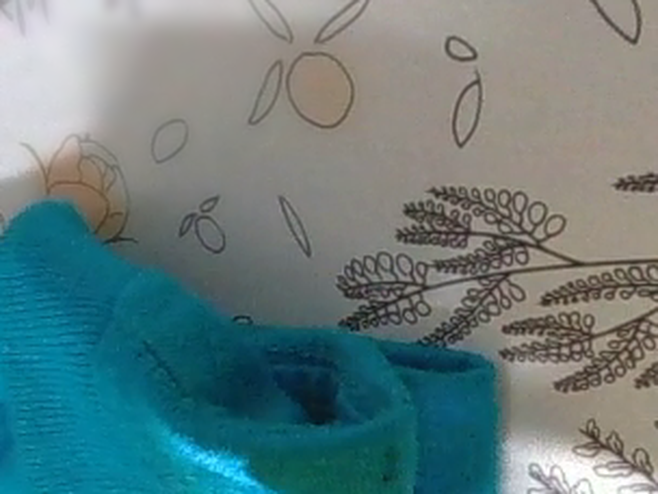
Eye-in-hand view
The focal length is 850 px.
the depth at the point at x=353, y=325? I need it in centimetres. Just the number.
11.1
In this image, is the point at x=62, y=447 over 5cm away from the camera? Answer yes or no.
yes
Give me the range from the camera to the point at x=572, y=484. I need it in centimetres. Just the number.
10.3
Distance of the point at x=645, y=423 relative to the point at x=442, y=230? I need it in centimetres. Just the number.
3.2
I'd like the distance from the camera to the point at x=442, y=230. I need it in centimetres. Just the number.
10.0
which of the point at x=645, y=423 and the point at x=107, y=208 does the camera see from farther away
point at x=107, y=208
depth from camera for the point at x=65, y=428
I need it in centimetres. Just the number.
10.7
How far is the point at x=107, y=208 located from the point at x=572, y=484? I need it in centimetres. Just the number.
7.6
